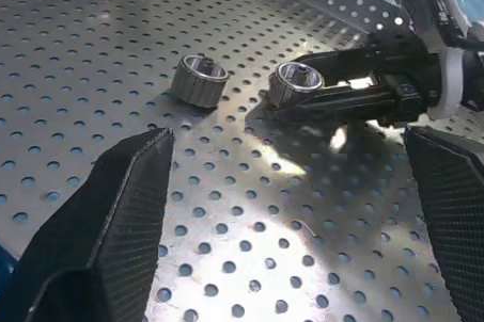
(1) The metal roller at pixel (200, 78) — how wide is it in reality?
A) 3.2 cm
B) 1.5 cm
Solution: A
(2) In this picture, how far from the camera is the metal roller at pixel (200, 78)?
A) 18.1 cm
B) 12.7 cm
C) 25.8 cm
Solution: C
